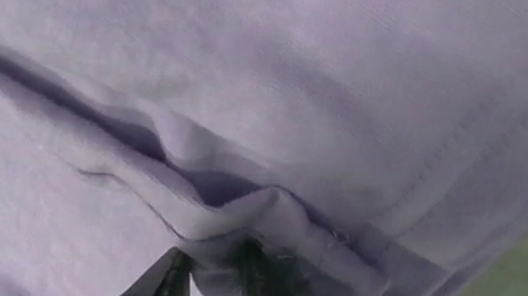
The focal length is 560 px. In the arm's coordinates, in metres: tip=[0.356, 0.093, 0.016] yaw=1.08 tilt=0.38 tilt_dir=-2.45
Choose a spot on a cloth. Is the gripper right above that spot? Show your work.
Cloth: pixel (53, 67)
Where the gripper would land: (214, 259)
Error right in the image ~ -0.039 m
Error up in the image ~ 0.048 m
Image right, in the arm's axes = (cos(yaw), sin(yaw)) = (cos(1.08), sin(1.08)) = (0.471, 0.882)
Image up, in the arm's axes = (-sin(yaw), cos(yaw)) = (-0.882, 0.471)
Move = error right * image right + error up * image up = -0.039 * (0.471, 0.882) + 0.048 * (-0.882, 0.471) = (-0.061, -0.012) m
New position = tip + move = (0.356, 0.093) + (-0.061, -0.012) = (0.295, 0.081) m
Length of the move = sqrt((-0.061)**2 + (-0.012)**2) = 0.062 m
Lined up (within 0.02 m)? 0.062 >= 0.02, so no
